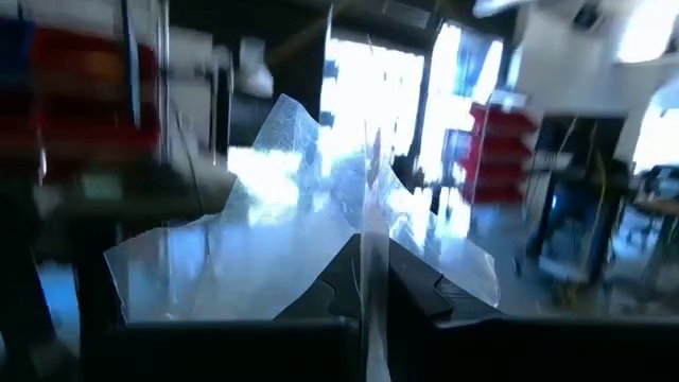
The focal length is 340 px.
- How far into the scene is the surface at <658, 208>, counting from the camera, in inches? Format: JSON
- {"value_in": 94.2}
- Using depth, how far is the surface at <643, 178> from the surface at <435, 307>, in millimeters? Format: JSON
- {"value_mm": 3282}
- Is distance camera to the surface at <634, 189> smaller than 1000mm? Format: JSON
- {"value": false}
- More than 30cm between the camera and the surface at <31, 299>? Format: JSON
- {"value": true}
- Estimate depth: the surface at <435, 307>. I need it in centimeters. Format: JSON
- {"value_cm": 6.2}
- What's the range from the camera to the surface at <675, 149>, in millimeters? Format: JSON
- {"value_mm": 2622}
